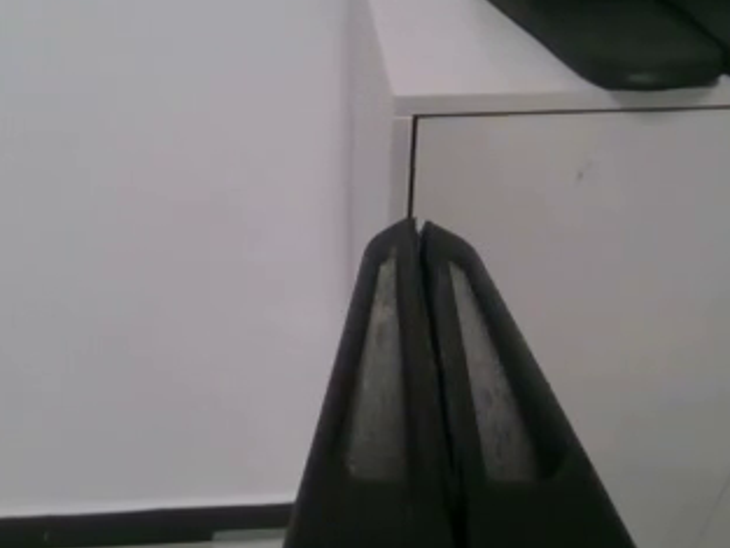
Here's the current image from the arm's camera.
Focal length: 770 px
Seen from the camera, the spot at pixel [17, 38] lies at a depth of 22 inches.
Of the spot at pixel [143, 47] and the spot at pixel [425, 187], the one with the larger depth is the spot at pixel [143, 47].
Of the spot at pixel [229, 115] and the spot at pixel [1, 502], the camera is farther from the spot at pixel [1, 502].
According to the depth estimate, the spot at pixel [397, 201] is 13 inches from the camera.
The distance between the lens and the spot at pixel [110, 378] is 30 inches.
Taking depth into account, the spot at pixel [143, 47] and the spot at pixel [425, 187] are 13 inches apart.
